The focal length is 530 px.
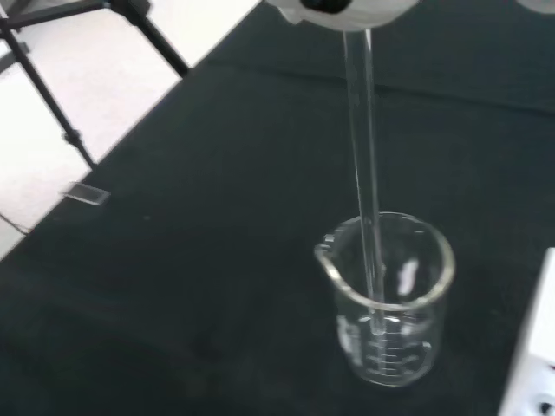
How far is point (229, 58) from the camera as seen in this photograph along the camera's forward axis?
649 mm

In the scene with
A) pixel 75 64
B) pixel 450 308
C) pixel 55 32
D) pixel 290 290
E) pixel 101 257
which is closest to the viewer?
pixel 450 308

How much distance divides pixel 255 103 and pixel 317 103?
0.225 feet

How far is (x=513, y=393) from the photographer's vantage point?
29.3 centimetres

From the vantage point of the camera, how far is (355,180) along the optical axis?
18.75 inches

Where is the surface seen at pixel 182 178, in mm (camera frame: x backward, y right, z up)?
(-510, -94, 29)

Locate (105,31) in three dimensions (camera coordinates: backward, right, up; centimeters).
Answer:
(-223.8, -73.1, 74.4)

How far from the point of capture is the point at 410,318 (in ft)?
0.93

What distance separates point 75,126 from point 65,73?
371 millimetres

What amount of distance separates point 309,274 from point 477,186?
0.17m

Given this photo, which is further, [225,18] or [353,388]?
[225,18]

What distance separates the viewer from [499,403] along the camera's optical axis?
12.87 inches

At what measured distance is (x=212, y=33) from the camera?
2.09m

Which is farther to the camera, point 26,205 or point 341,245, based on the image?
point 26,205

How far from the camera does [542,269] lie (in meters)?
0.39

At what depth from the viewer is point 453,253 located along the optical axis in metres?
0.41

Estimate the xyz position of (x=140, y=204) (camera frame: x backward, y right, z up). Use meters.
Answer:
(-0.493, -0.129, 0.004)

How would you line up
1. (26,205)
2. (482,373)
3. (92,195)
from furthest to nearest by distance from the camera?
(26,205) → (92,195) → (482,373)

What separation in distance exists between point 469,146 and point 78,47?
204.8 centimetres

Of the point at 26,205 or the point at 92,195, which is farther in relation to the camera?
the point at 26,205

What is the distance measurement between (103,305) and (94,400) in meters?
0.08

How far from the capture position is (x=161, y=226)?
18.48 inches

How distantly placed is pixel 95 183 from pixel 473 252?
35.3cm
